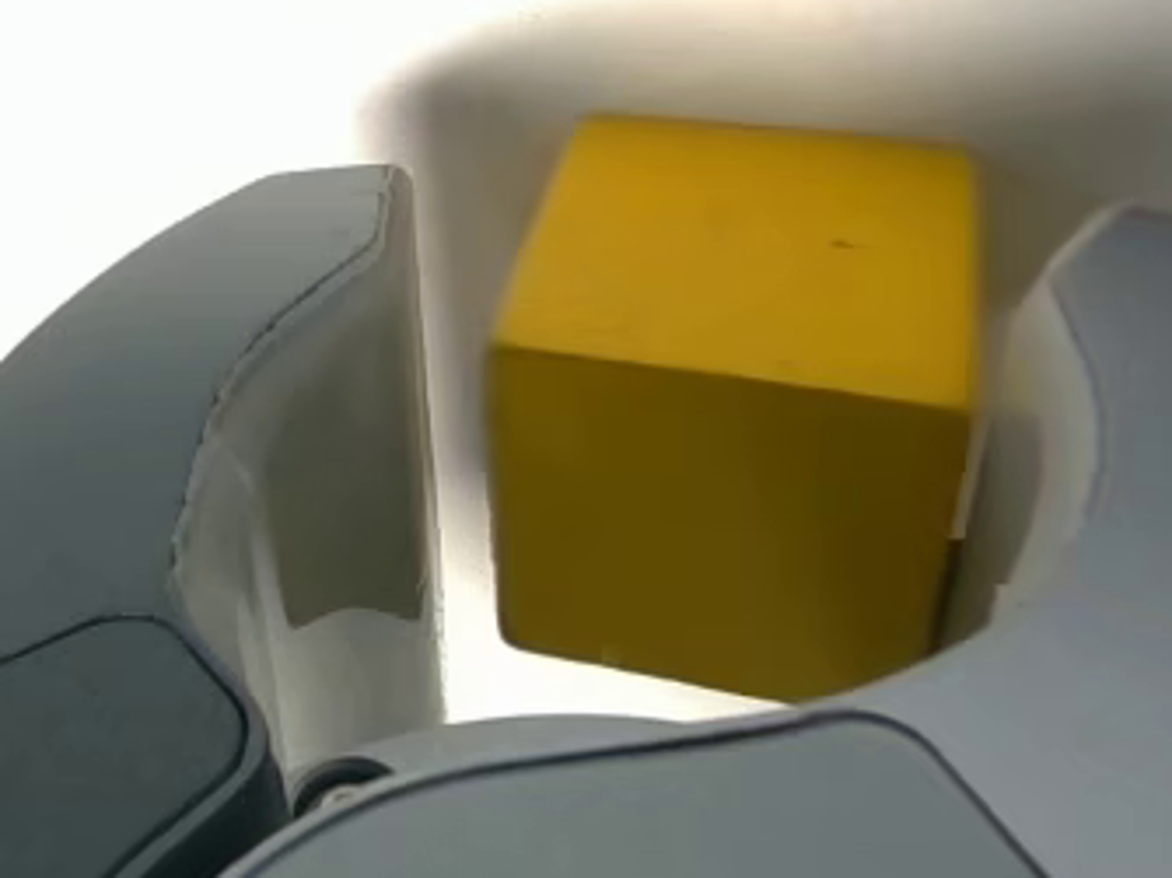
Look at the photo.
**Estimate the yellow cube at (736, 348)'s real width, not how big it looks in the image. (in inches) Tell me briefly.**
About 1.5 in, judging by the image.

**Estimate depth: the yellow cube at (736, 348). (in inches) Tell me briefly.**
Depth: 4.5 in.

